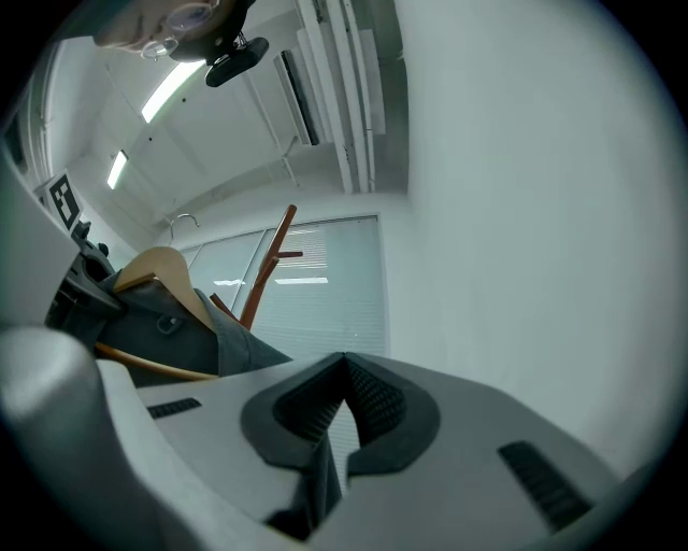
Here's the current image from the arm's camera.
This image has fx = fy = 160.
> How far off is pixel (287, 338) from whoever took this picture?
The camera sees pixel (287, 338) at a depth of 78.8 cm.
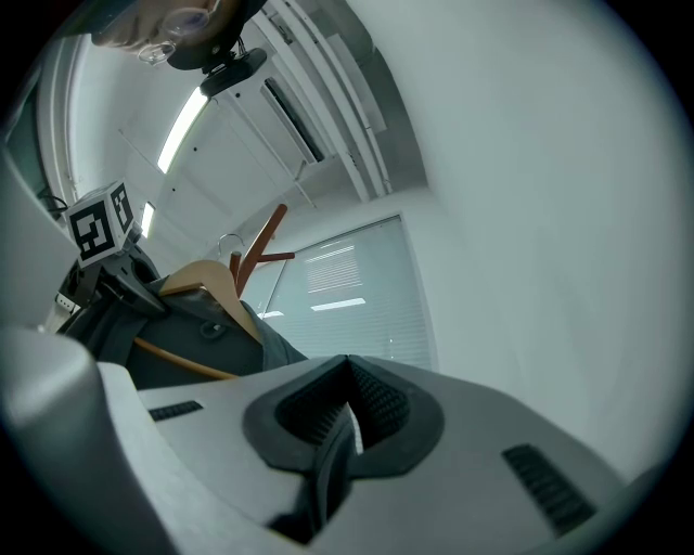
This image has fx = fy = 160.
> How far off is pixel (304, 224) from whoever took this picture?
The camera sees pixel (304, 224) at a depth of 163.7 cm.
